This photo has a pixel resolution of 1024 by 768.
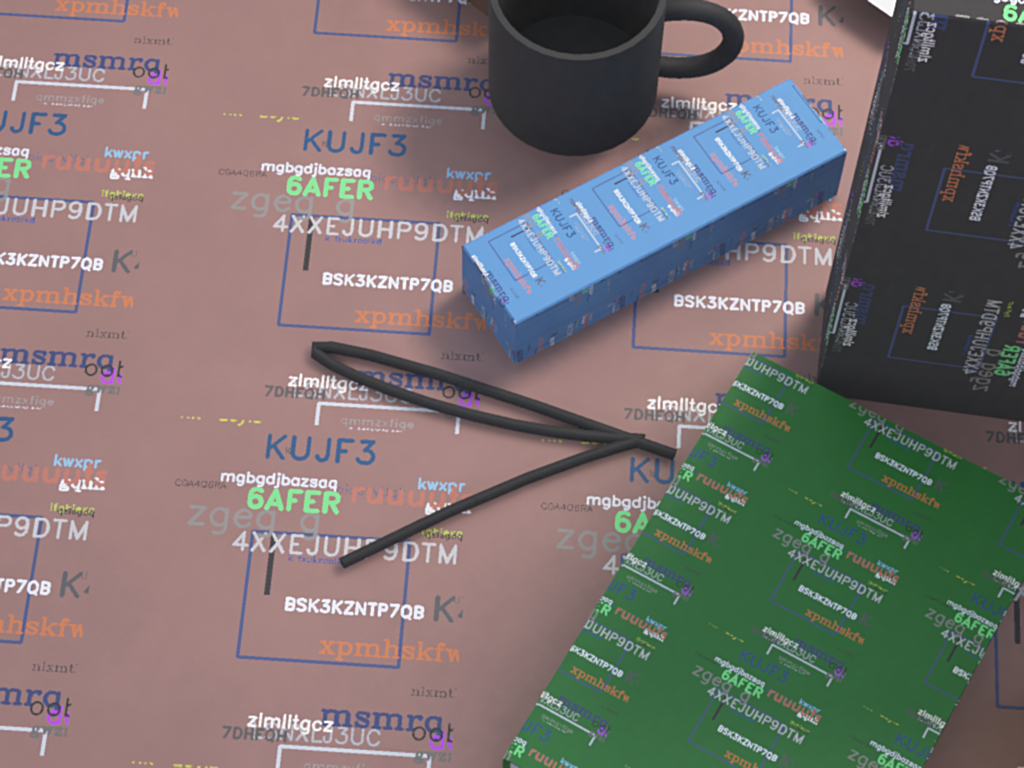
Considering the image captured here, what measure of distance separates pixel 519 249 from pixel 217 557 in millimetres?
186

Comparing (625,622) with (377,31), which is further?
(377,31)

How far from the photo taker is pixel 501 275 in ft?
3.619

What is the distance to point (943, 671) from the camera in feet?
3.376

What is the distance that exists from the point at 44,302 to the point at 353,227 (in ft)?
0.467

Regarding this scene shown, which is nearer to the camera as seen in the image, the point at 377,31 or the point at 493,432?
the point at 493,432

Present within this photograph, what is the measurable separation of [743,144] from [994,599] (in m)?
0.235

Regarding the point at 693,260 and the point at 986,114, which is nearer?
the point at 986,114

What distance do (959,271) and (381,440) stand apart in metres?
0.263

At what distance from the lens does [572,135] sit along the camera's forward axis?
3.809 ft

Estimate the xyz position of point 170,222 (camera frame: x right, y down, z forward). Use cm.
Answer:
(-15.5, -7.3, 115.8)

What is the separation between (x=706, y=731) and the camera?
101.6cm

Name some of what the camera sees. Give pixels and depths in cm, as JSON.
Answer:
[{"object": "box", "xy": [651, 220], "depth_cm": 111.6}]

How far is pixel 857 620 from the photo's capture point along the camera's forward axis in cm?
103.9

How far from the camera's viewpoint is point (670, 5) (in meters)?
1.133

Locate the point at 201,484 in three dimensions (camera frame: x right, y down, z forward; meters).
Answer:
(-0.134, 0.043, 1.098)

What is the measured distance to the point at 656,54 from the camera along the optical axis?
114.3cm

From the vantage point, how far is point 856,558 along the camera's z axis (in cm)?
105.1
